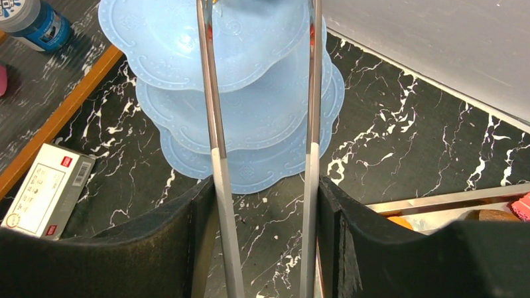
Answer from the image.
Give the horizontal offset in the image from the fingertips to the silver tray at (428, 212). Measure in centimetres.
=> 19.5 cm right
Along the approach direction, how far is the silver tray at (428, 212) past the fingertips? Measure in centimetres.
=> 8.4 cm
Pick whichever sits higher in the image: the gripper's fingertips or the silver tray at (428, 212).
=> the gripper's fingertips
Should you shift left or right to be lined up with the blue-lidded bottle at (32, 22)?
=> left
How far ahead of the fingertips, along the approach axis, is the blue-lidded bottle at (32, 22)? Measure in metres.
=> 0.277 m
